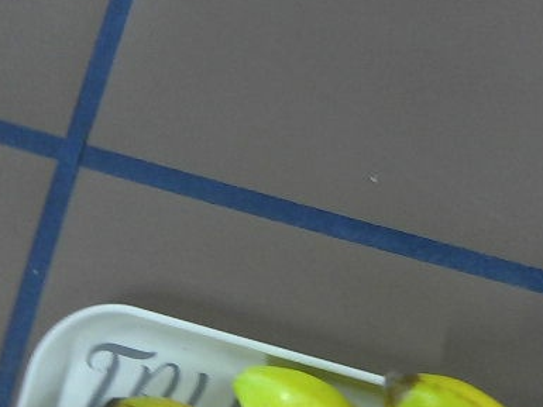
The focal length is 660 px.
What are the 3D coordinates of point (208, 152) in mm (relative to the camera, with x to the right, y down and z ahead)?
(-27, -22, 285)

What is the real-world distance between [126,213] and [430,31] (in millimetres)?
152

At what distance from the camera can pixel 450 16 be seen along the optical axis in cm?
27.9

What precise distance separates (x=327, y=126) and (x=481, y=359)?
0.117 m

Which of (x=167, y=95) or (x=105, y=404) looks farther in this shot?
(x=167, y=95)

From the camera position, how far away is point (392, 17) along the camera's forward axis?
282 millimetres

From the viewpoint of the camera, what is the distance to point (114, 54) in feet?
0.966

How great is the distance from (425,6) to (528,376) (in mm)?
163

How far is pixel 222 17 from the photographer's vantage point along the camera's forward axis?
0.954 feet

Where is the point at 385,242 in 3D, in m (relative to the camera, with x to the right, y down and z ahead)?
(0.048, 0.017, 0.272)

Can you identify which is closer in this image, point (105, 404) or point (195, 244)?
point (105, 404)

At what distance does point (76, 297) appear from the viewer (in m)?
0.283

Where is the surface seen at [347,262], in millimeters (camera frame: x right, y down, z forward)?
(32, 25, 273)

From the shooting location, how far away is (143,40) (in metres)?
0.294

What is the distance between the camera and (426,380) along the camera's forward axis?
22.9 centimetres

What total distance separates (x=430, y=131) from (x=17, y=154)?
0.582 feet

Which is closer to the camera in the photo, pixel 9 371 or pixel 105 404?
pixel 105 404

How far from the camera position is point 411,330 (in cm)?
26.7

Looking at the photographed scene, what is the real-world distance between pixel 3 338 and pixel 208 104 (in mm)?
129

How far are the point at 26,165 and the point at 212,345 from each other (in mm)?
112

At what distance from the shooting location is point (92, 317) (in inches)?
10.80
